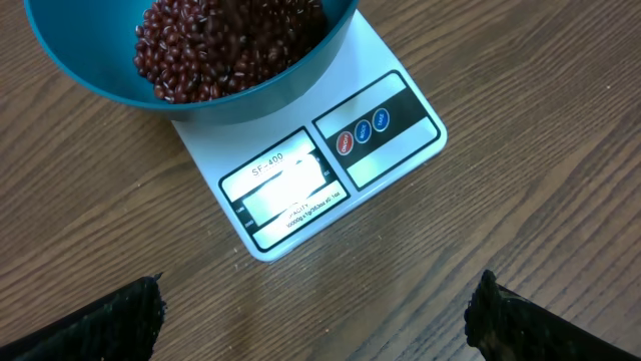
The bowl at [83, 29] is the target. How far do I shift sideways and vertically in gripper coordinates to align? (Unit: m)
0.129 to the left, then 0.069 up
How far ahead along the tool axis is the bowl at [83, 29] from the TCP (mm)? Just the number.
122
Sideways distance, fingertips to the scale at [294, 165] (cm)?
1.7 to the left
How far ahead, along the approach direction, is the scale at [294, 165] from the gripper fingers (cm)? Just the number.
12.4
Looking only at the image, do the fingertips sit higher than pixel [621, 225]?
no
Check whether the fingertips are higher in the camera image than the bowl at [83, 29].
no
